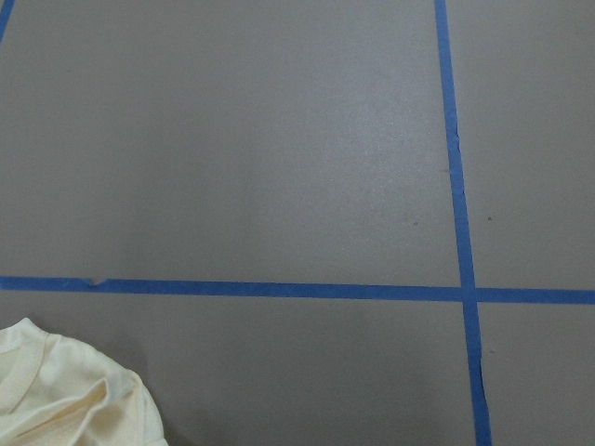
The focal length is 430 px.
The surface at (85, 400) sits 279 millimeters from the camera.
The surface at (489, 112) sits 349 millimeters from the camera.
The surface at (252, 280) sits 305 millimeters from the camera.
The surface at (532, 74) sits 361 millimeters from the camera.
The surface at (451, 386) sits 279 millimeters from the camera.
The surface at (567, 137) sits 340 millimeters from the camera.
